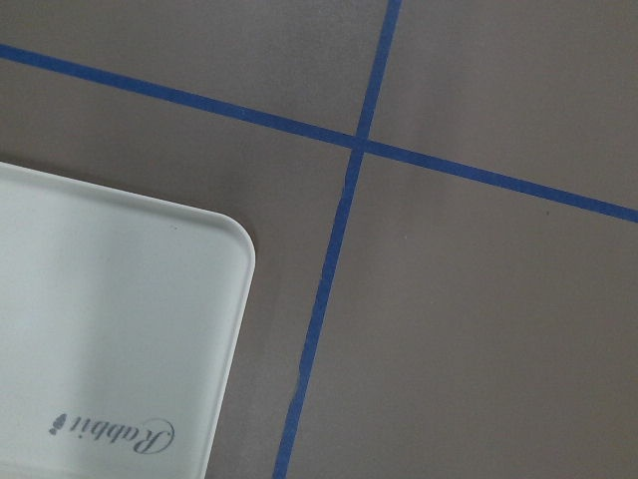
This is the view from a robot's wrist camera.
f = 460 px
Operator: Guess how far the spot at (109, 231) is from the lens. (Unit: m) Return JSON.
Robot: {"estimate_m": 0.338}
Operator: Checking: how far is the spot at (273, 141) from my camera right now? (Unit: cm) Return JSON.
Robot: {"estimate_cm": 35.4}
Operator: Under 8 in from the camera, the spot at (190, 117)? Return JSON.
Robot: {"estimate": false}
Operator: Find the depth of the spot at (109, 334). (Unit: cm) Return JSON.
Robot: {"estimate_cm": 33.7}
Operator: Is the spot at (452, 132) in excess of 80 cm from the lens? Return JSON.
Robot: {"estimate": false}
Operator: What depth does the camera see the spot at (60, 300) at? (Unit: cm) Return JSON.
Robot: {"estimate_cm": 33.4}
